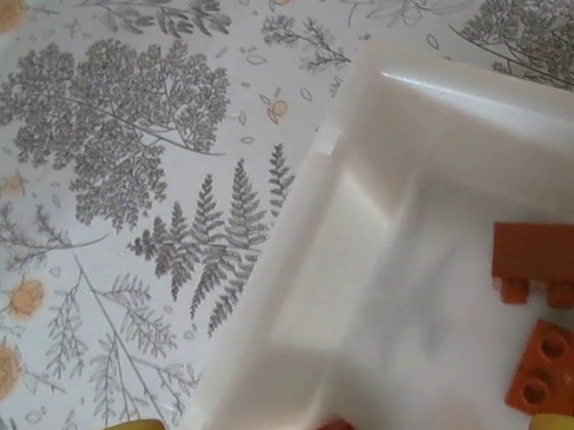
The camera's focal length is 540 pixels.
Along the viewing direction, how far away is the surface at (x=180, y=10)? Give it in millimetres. 306
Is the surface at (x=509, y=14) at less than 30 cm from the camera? yep
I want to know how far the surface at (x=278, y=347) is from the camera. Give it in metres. 0.168
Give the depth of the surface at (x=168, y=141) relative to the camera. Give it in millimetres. 283
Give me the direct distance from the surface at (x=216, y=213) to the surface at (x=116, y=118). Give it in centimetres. 8.7
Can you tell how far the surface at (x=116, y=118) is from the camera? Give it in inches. 11.9
